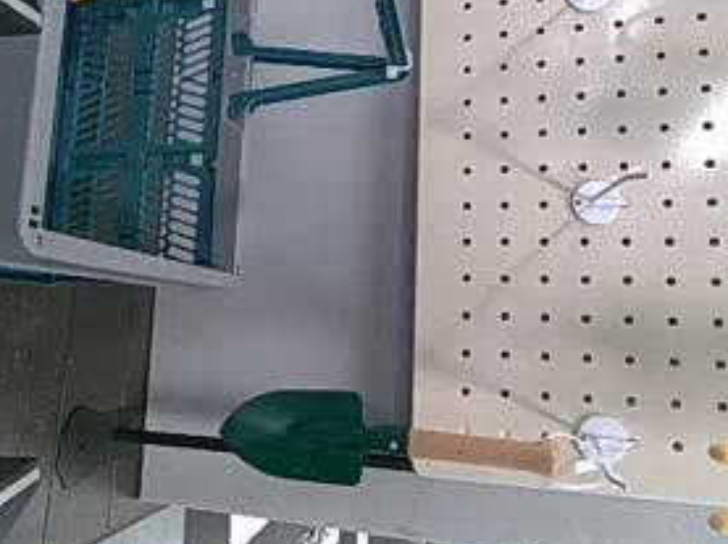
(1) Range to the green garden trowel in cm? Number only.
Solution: 38.1
